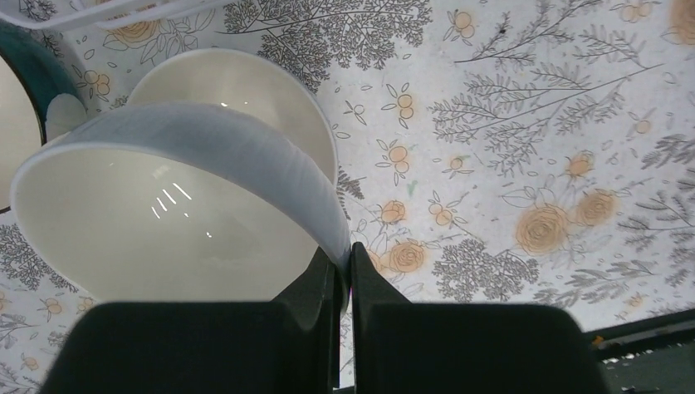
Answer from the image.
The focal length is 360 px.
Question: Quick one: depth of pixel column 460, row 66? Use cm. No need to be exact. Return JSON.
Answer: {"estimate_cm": 24}

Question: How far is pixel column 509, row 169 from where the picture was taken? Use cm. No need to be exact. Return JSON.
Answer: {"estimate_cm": 26}

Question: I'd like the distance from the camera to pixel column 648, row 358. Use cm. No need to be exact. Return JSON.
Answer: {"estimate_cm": 31}

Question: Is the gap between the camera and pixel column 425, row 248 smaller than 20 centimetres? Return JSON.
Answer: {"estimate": false}

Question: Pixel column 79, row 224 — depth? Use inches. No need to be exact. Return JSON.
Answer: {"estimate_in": 5}

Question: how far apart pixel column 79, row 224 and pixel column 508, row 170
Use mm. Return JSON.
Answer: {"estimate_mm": 254}

